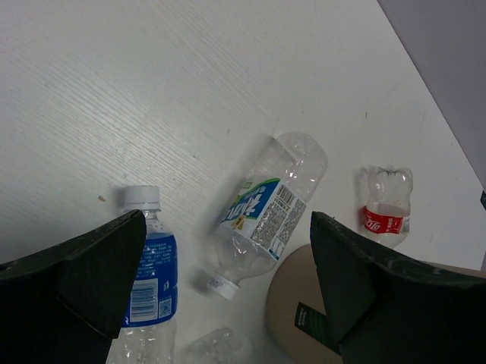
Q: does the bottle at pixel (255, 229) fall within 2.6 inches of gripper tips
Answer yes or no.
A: no
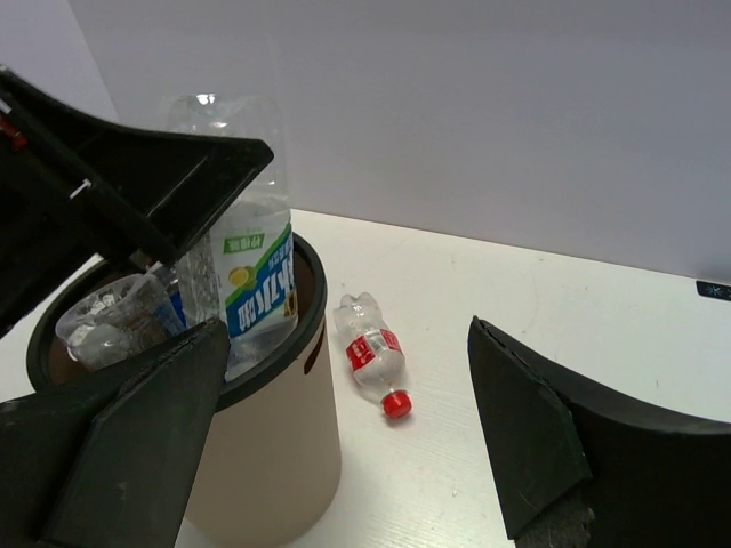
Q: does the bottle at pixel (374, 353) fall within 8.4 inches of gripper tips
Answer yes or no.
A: no
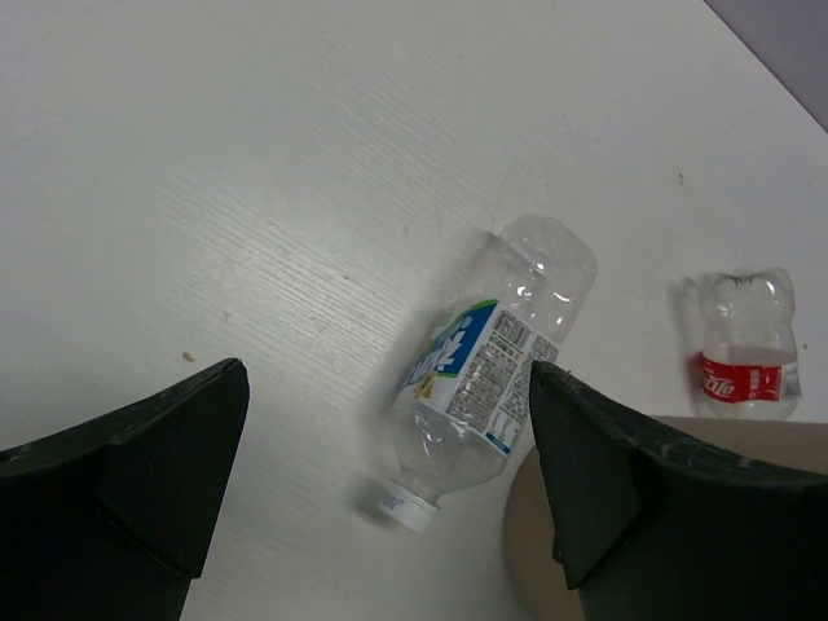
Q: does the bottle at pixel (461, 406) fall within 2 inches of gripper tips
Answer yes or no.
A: no
